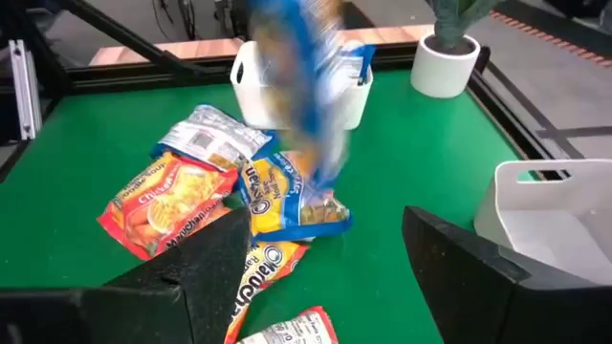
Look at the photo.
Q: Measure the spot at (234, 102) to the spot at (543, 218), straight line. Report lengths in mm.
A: 459mm or so.
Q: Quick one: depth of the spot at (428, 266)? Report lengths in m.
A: 0.091m or so.
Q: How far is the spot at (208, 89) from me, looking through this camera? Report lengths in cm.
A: It's about 55.4cm away.
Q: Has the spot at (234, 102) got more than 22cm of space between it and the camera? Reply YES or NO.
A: YES.
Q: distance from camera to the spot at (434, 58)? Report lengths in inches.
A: Estimated at 19.3in.
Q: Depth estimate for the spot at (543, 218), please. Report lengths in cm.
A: Approximately 36.0cm.
